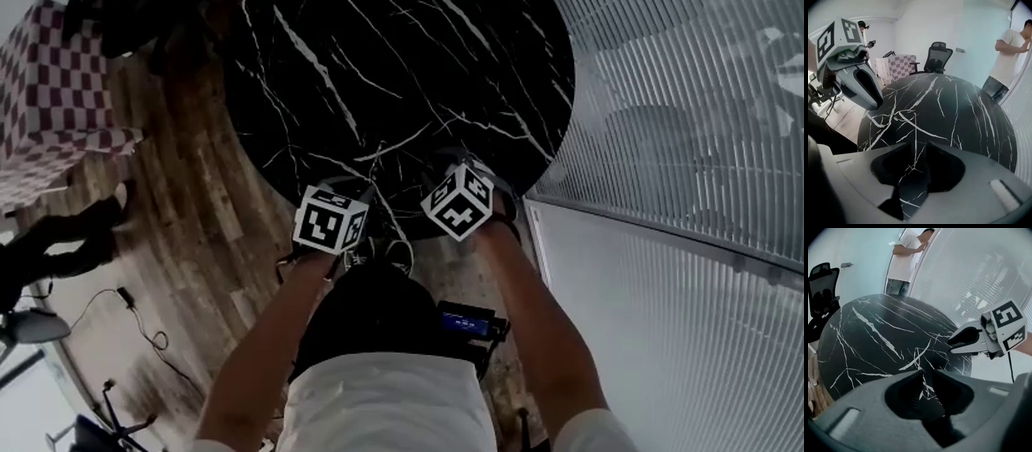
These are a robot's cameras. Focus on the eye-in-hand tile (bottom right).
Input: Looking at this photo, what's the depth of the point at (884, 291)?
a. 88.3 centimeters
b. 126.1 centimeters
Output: b. 126.1 centimeters
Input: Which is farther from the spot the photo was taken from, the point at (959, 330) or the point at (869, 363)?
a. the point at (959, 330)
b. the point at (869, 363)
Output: a. the point at (959, 330)
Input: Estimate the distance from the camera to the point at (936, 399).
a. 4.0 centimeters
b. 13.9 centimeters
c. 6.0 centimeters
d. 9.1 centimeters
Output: b. 13.9 centimeters
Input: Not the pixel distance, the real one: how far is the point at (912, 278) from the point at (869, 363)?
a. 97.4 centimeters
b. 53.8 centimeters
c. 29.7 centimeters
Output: a. 97.4 centimeters
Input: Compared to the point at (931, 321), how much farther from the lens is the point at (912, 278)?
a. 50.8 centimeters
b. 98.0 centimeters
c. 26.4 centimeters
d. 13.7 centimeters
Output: c. 26.4 centimeters
